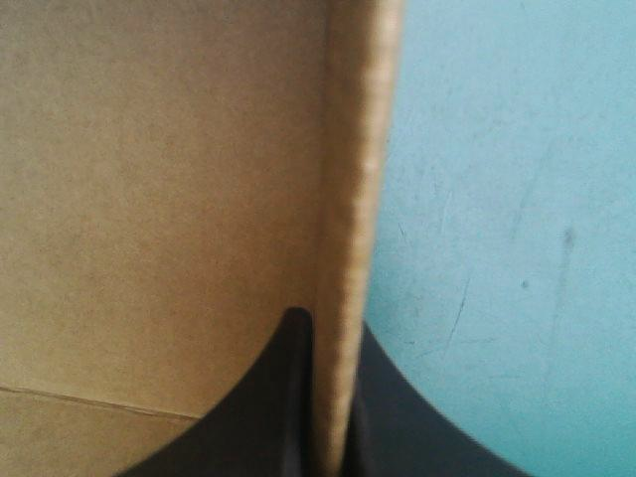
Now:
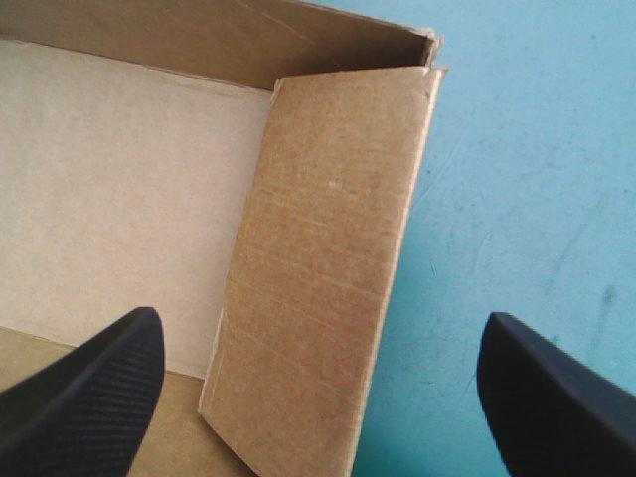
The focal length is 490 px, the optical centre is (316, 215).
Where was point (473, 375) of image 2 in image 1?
[453, 329]
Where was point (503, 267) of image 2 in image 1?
[468, 223]
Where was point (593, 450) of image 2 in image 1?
on the gripper
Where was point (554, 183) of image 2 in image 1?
[504, 138]
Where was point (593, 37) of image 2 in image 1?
[523, 2]
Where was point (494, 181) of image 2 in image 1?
[449, 143]
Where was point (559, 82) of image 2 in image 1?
[498, 46]
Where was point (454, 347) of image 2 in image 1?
[431, 304]
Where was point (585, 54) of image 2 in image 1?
[518, 18]
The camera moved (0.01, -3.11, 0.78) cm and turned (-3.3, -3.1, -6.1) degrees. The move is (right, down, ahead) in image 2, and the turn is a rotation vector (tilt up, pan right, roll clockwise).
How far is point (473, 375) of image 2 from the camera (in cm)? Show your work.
Match in image 1: (453, 329)
Lens distortion: small
Without the rotation = (453, 329) rotated by (3.3, 3.1, 6.1) degrees = (469, 317)
Shift in y = 317 - 375 = -58 px
Pixels from centre = 317 - 215 = 102 px
Depth = (focal length * move down - pixels from centre * move ahead) / shift = (490 * (-3.11) - 102 * 0.78) / (-58) = (-1523.9 - 79.56) / (-58) = -1603.46 / (-58) = 27.6 cm
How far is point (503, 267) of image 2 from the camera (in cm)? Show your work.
Match in image 1: (468, 223)
Lens distortion: small
Without the rotation = (468, 223) rotated by (3.3, 3.1, 6.1) degrees = (497, 213)
Shift in y = 213 - 267 = -54 px
Pixels from centre = 213 - 215 = -2 px
Depth = (focal length * move down - pixels from centre * move ahead) / shift = (490 * (-3.11) - (-2) * 0.78) / (-54) = (-1523.9 - (-1.56)) / (-54) = -1522.34 / (-54) = 28.2 cm
